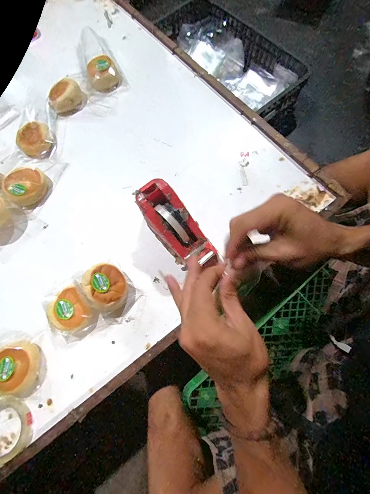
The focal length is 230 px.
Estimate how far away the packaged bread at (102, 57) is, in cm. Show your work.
Edge pixels: (82, 29), (113, 91)
Real span ≈ 19.1 cm
Span in pixels = √((113 - 82)² + (91 - 29)²) = 69 px
Distance from the camera = focal length · real span / span in pixels = 230 · 19.1 / 69 = 63.7 cm
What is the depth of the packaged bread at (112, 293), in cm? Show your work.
Edge pixels: (78, 273), (121, 322)
Real span ≈ 13.0 cm
Span in pixels = √((121 - 78)² + (322 - 273)²) = 65 px
Distance from the camera = focal length · real span / span in pixels = 230 · 13.0 / 65 = 46.0 cm
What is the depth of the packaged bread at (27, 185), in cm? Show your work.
Edge pixels: (1, 187), (52, 187)
Real span ≈ 11.7 cm
Span in pixels = 52 - 1 = 51 px
Distance from the camera = focal length · real span / span in pixels = 230 · 11.7 / 51 = 52.8 cm
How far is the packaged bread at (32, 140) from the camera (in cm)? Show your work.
Edge pixels: (15, 141), (54, 141)
Real span ≈ 9.6 cm
Span in pixels = 54 - 15 = 39 px
Distance from the camera = focal length · real span / span in pixels = 230 · 9.6 / 39 = 56.6 cm
